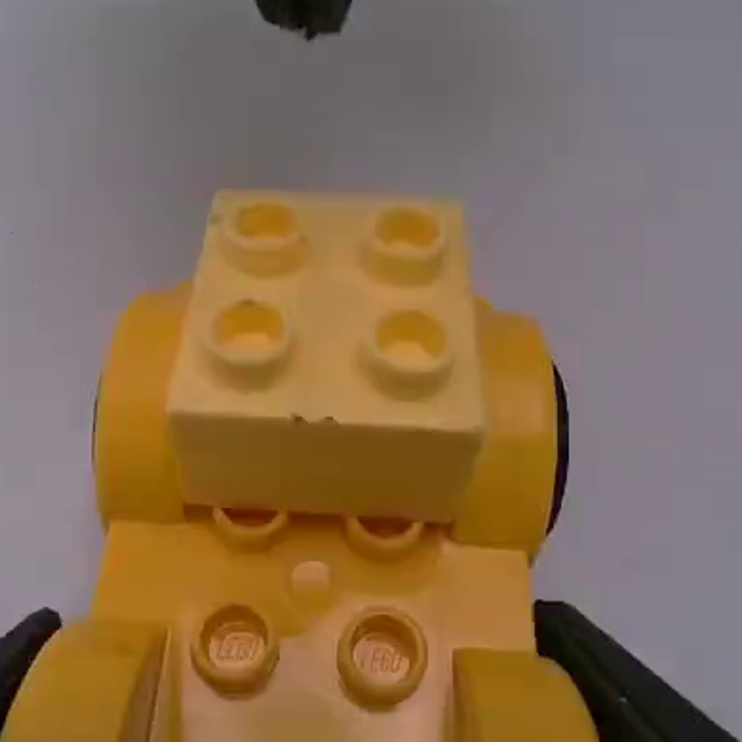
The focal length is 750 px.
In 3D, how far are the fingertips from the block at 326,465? ~3.1cm
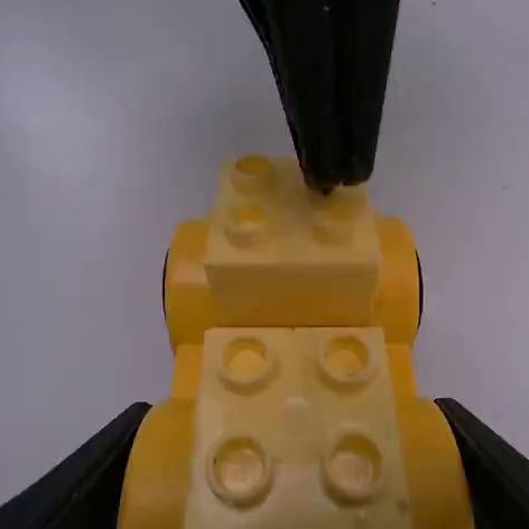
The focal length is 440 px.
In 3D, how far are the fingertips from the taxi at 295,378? ~2.8cm
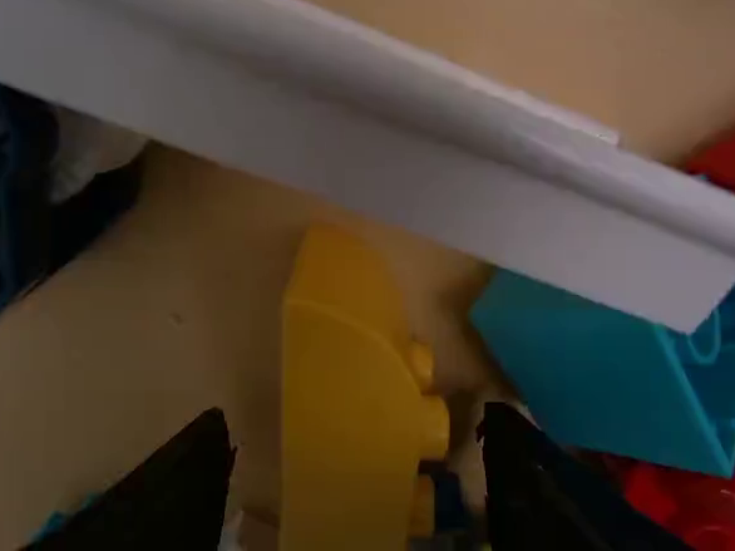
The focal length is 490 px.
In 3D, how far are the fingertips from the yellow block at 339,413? ~3.1cm
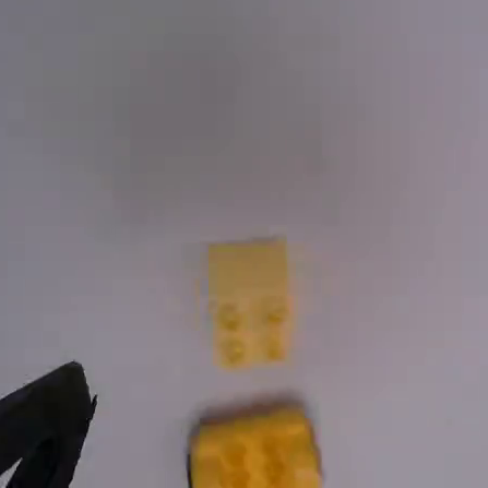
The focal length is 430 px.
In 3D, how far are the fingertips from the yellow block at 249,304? ~7.5cm
